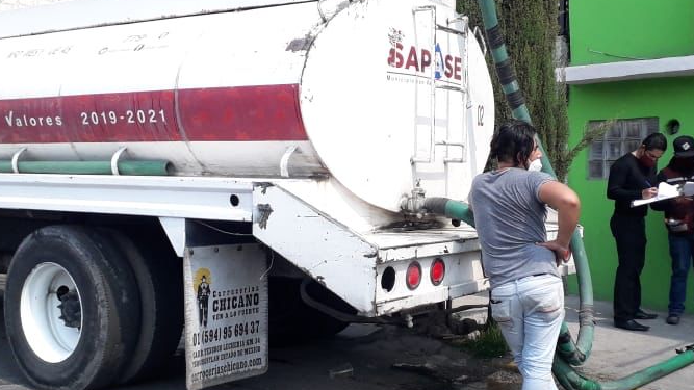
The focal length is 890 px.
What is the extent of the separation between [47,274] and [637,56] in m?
5.80

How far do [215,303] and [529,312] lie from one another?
6.24 ft

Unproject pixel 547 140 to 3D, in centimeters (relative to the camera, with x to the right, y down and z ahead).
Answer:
(182, -49, 801)

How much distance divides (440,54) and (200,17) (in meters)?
1.63

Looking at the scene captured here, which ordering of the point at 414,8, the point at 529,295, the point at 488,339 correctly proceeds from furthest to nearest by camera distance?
the point at 488,339
the point at 414,8
the point at 529,295

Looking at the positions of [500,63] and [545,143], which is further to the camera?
[545,143]

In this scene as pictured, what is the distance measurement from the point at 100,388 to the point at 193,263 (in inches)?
55.2

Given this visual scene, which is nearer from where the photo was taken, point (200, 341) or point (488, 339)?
point (200, 341)

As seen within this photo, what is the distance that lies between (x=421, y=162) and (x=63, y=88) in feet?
8.38

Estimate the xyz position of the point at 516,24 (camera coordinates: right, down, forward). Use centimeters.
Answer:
(158, -159, 831)

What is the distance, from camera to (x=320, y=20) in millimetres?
5227

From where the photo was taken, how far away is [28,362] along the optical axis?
640 centimetres

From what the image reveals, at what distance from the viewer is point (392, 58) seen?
216 inches

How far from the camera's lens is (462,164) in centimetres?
619

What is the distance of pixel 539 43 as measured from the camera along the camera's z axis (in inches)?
325

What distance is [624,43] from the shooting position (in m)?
8.83

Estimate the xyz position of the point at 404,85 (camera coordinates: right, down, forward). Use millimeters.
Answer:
(358, -680, 5580)

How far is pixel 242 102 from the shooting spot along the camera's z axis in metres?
5.32

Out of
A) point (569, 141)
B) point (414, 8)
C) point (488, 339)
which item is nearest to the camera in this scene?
point (414, 8)

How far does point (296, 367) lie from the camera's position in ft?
22.5

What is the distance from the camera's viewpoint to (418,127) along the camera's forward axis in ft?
18.8

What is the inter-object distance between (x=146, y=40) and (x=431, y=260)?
2542 millimetres

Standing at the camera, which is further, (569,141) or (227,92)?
(569,141)
